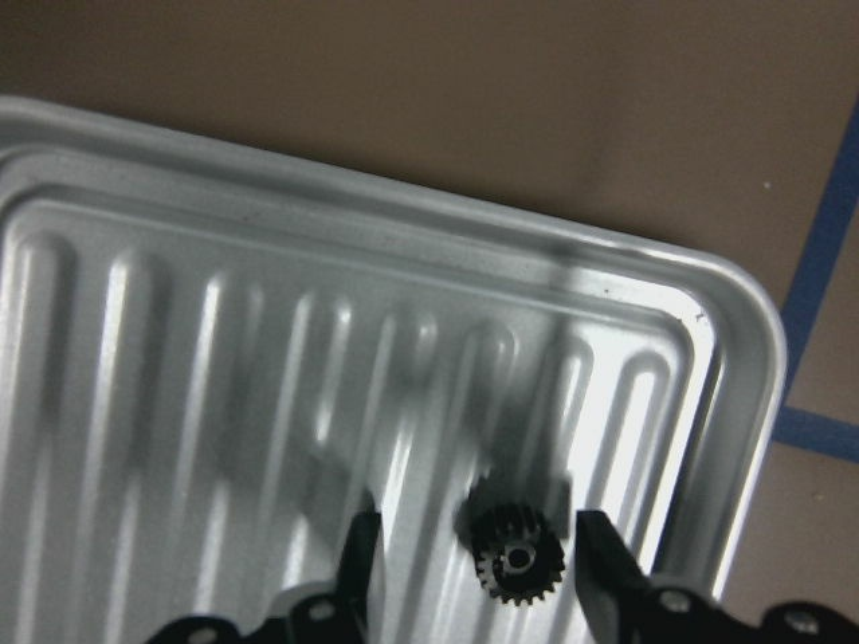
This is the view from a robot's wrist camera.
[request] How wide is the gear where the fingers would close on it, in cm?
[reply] 2.1
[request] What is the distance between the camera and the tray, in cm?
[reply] 14.6
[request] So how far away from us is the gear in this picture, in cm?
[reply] 15.3
